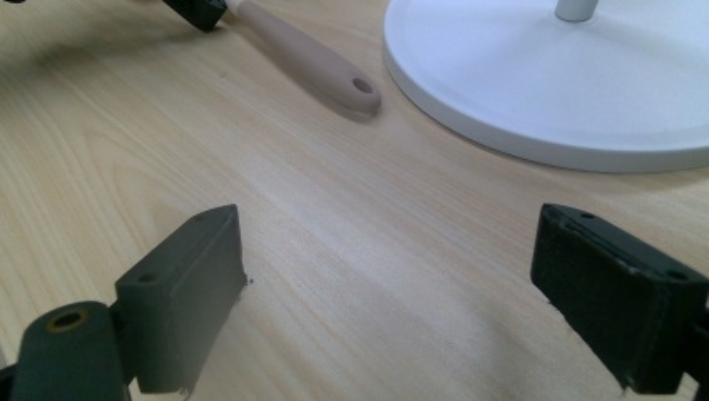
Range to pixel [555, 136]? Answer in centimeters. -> 14.7 cm
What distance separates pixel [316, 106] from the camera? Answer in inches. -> 7.5 in
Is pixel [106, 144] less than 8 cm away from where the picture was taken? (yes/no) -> No
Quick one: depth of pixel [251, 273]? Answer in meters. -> 0.138 m
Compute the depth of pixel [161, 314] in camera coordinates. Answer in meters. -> 0.062 m
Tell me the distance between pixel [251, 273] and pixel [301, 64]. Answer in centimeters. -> 12.2 cm
